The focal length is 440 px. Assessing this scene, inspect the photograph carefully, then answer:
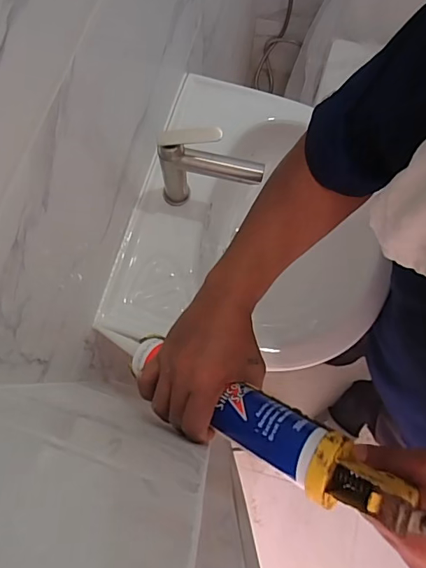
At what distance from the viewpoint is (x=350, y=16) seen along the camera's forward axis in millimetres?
1018

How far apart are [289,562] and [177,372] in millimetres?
1076

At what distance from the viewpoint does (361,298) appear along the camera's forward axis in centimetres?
60.5

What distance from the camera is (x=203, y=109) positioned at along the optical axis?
2.100ft

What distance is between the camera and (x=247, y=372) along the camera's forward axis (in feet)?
1.466

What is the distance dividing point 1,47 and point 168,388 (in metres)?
0.321

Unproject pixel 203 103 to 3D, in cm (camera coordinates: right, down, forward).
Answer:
(-1.6, -28.4, 63.7)

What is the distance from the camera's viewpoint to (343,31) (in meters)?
1.059

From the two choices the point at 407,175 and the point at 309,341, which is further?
the point at 309,341

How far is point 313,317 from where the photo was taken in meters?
0.611

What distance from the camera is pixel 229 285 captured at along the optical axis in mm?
441

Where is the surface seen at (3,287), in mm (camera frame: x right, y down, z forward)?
(-157, -2, 331)

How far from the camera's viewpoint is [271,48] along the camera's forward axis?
1.391 m

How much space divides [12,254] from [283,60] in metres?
1.417

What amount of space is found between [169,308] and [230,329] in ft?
0.618

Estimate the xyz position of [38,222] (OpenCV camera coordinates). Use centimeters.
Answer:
(-14.3, -5.5, 35.1)

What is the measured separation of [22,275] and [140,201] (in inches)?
11.49

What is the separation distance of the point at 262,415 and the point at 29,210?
10.15 inches

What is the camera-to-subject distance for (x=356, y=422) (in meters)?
1.296
